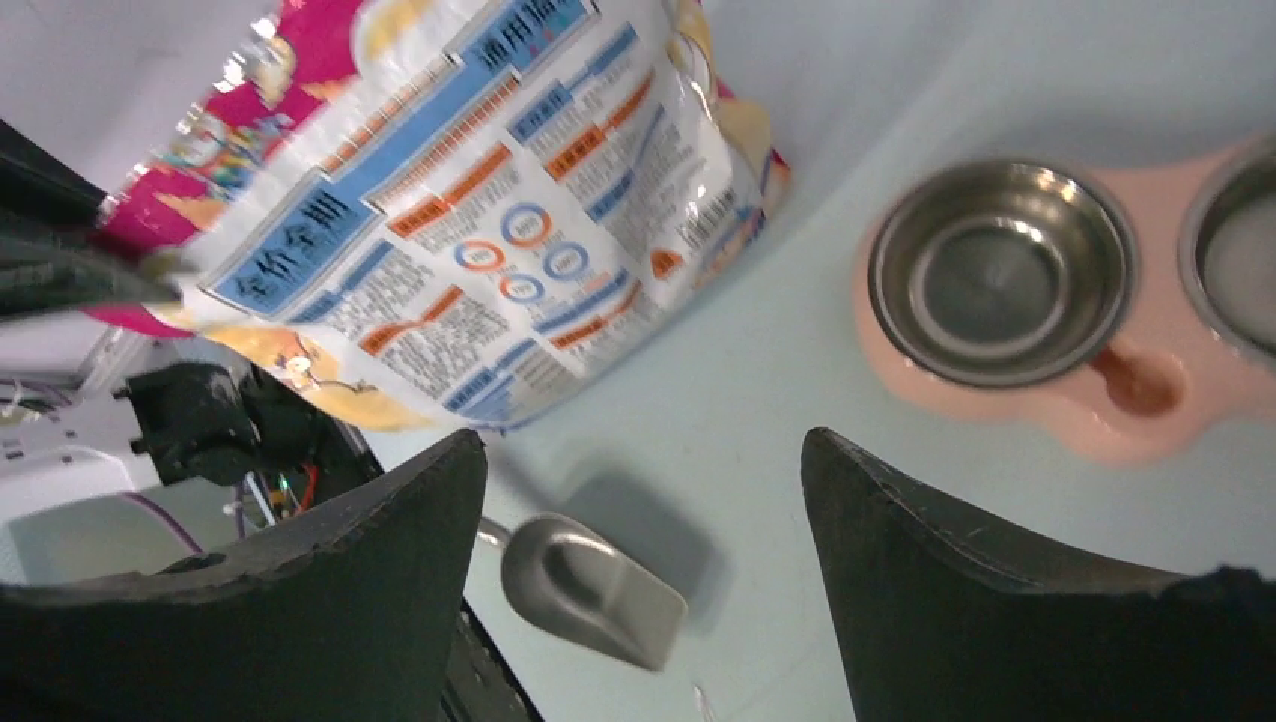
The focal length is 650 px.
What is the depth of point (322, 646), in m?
0.076
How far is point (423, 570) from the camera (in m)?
0.108
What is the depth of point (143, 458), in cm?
45.1
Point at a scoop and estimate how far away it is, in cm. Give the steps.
Position in the image: (587, 594)
Edges: (552, 634), (601, 537)
Size in pixels = sqrt((601 - 552)^2 + (634 - 537)^2) = 109 px
Physical size: about 7.4 cm
Distance from the camera = focal length * physical size / size in pixels = 650 * 7.4 / 109 = 44.1 cm
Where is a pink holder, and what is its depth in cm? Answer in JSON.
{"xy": [1171, 379], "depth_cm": 32.7}
